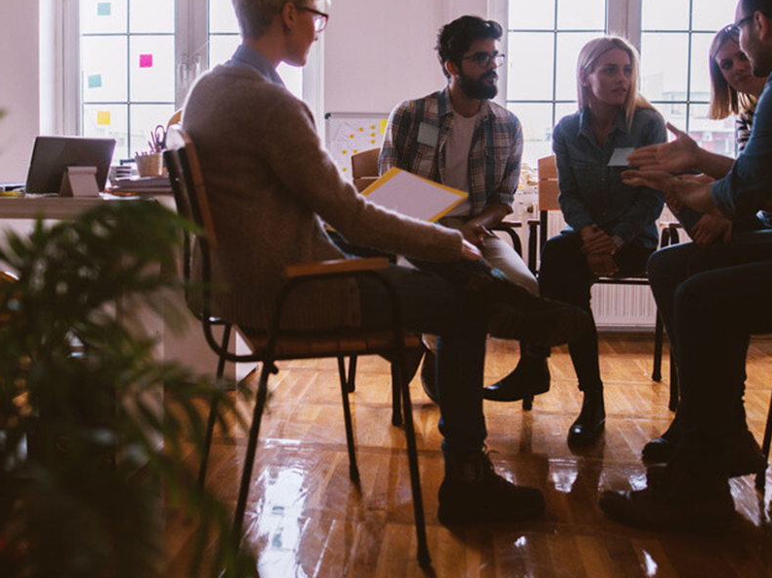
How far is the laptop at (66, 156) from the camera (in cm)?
236.9
